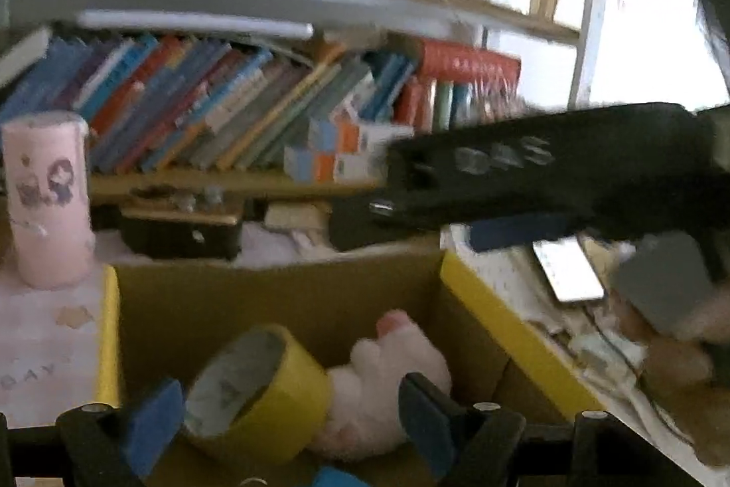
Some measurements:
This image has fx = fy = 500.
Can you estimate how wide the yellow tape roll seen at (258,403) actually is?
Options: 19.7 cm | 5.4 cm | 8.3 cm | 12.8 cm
8.3 cm
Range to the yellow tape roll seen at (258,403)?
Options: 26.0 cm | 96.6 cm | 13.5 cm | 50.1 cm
26.0 cm
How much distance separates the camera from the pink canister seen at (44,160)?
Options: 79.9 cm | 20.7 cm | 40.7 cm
40.7 cm
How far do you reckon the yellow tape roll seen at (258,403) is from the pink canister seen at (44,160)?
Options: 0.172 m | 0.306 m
0.306 m
